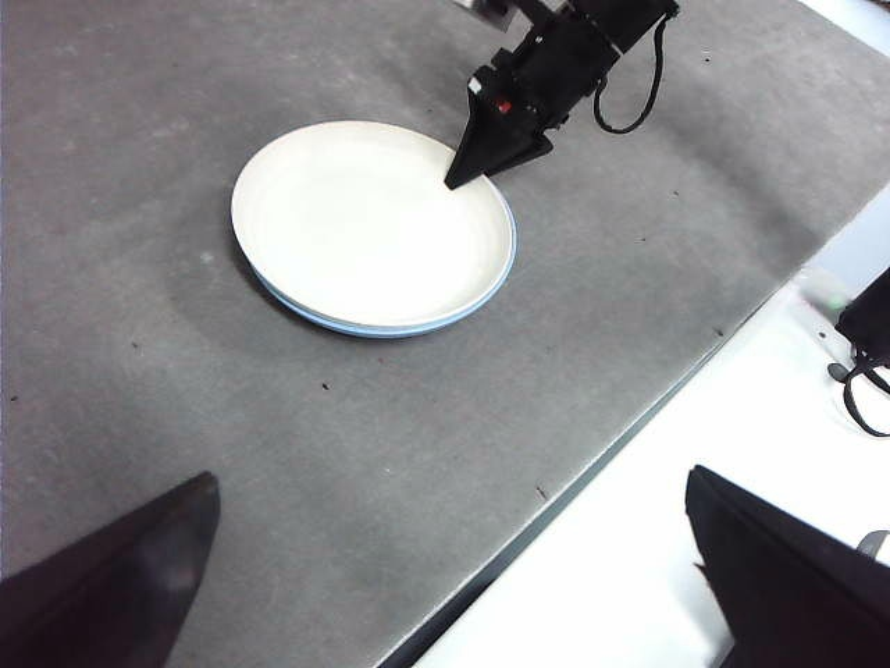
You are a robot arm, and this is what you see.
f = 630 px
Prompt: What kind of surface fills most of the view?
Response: It is a flat, grey surface with a few small dark specks on it.

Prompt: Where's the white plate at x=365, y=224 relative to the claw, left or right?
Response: left

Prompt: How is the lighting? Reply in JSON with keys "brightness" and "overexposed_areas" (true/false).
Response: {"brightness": "bright", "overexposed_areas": true}

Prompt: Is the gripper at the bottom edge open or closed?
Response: The gripper is open, with its two dark fingers wide apart.

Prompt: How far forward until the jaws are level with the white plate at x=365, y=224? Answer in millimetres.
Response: about 375mm

